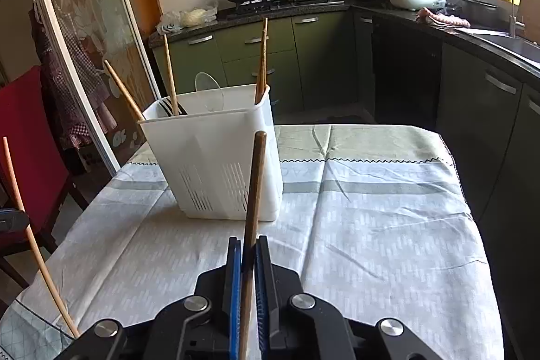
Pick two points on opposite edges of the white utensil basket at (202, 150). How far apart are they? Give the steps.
Real span ≈ 15.9 cm
Opposite edges: (202, 91), (220, 218)
Span in pixels = √((220 - 202)² + (218 - 91)²) = 128 px
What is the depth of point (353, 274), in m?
0.27
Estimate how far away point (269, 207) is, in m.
0.33
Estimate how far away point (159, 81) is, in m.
1.67
